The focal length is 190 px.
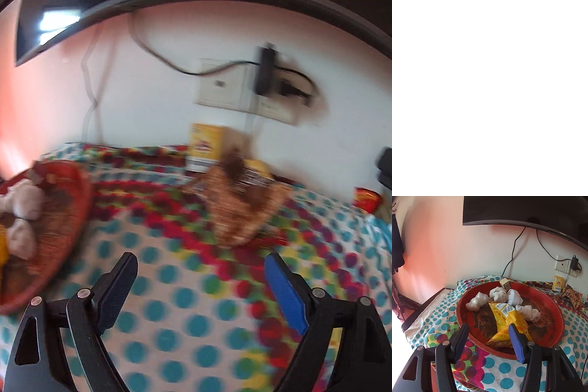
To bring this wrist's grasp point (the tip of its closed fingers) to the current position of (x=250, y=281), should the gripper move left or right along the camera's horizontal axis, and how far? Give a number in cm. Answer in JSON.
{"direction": "right", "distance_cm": 5.6}

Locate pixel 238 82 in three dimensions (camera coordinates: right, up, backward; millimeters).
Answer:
(66, 179, -248)

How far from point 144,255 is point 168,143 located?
0.784 ft

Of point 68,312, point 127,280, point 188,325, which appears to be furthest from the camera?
point 188,325

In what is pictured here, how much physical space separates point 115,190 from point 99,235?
0.11 m

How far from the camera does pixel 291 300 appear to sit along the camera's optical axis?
68 mm

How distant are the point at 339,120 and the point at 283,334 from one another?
0.32m

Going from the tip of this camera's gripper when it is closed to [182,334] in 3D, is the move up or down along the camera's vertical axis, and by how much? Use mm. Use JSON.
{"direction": "down", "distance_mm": 88}

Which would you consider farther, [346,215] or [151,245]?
[346,215]

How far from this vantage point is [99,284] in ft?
0.24

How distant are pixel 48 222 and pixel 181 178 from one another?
24.3cm

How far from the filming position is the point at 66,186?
0.964 feet

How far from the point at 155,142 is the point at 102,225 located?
214 millimetres

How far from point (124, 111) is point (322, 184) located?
0.43 metres

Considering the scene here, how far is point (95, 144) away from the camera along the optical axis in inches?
16.99

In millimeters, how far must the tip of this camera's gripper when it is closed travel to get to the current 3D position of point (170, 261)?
89

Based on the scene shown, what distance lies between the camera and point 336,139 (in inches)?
9.71

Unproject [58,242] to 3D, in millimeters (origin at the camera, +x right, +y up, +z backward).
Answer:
(-195, -62, -204)

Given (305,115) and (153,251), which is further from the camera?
(305,115)

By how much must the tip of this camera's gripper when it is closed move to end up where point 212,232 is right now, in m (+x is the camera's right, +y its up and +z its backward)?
(0.016, -0.004, -0.110)

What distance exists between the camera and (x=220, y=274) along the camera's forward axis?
193 millimetres

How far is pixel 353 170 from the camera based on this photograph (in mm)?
261

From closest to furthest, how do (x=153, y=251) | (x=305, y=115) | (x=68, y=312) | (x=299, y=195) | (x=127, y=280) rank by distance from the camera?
(x=68, y=312), (x=127, y=280), (x=153, y=251), (x=305, y=115), (x=299, y=195)

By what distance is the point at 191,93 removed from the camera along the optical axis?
28.9 centimetres

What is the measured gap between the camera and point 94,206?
0.854 ft

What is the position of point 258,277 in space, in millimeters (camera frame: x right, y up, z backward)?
(71, -93, -189)

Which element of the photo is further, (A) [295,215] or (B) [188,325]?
(A) [295,215]
